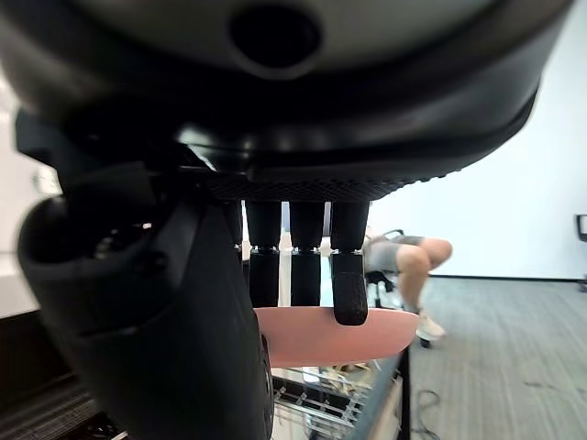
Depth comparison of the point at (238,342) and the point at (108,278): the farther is the point at (238,342).
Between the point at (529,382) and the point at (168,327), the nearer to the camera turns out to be the point at (168,327).
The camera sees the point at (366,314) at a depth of 0.138 m.
